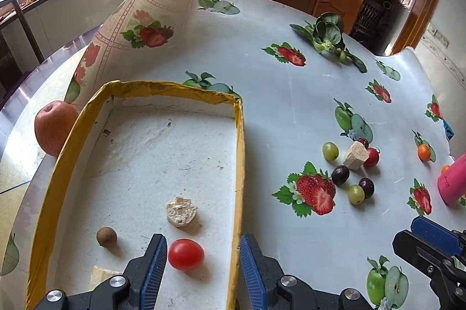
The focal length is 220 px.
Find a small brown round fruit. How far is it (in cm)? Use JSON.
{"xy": [106, 236], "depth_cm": 19.4}
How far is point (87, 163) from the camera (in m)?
0.25
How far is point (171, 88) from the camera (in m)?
0.27
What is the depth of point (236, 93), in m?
0.31
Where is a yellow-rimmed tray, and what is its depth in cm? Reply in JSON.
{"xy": [239, 177], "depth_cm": 21.6}
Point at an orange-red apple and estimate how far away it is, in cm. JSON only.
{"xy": [53, 127], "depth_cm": 21.9}
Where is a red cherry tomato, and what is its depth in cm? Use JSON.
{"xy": [185, 254], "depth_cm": 18.7}
